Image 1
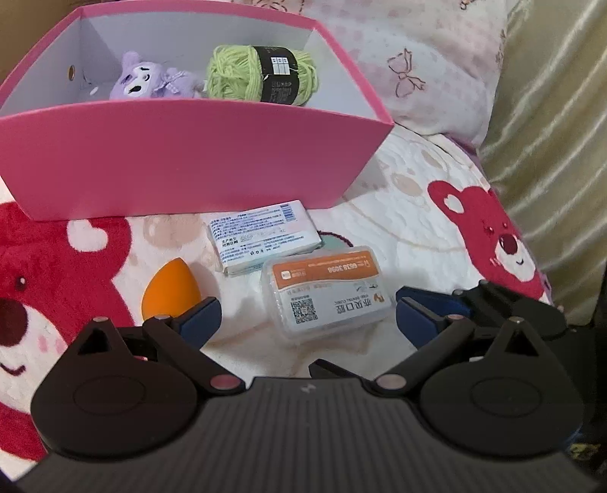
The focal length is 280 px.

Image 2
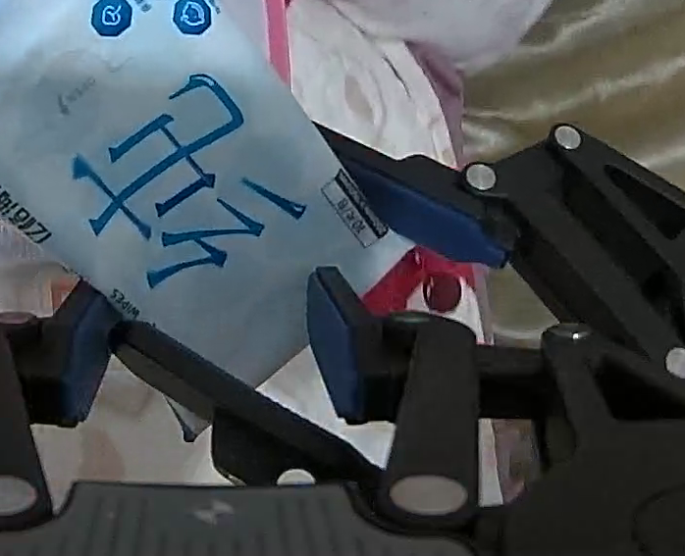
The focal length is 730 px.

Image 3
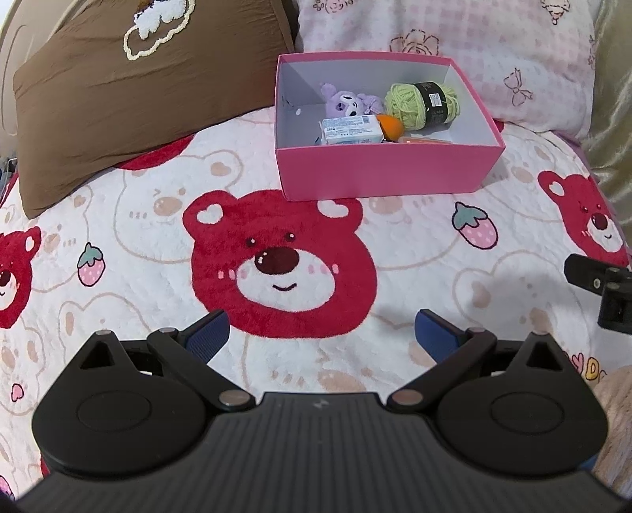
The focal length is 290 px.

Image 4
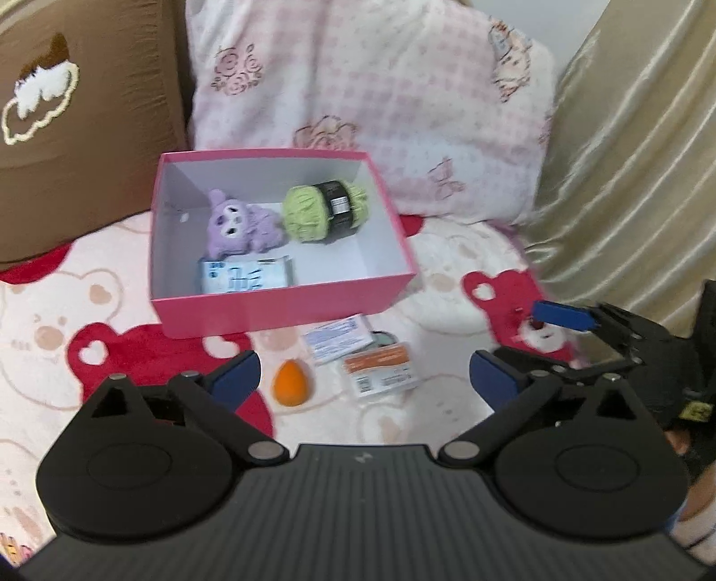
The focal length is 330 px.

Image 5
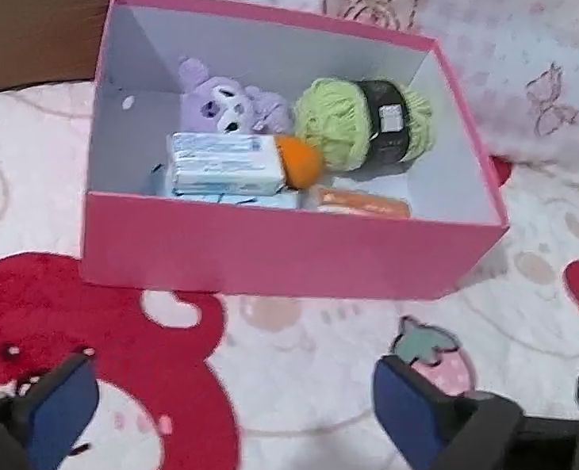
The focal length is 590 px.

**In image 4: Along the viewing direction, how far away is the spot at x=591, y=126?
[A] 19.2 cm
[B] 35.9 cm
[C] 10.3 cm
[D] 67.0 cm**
[D] 67.0 cm

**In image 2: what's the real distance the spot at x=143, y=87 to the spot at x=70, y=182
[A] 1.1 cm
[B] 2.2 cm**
[B] 2.2 cm

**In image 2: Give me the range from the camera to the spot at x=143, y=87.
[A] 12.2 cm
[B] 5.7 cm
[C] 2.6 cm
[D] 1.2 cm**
[A] 12.2 cm

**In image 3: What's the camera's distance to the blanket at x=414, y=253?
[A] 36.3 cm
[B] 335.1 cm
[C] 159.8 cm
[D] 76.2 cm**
[A] 36.3 cm

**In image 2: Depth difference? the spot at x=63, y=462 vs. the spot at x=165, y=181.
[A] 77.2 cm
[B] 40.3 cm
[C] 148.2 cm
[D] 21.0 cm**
[D] 21.0 cm

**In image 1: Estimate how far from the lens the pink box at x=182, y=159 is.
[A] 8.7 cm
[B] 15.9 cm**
[B] 15.9 cm

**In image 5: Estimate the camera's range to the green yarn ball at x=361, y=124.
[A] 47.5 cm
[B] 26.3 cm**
[A] 47.5 cm

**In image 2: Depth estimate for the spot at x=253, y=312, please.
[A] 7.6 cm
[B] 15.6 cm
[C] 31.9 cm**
[B] 15.6 cm

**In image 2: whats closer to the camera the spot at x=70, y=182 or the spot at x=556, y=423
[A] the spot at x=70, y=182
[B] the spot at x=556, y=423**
[B] the spot at x=556, y=423

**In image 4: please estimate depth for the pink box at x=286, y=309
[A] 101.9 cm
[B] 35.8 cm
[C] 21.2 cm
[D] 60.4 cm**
[B] 35.8 cm

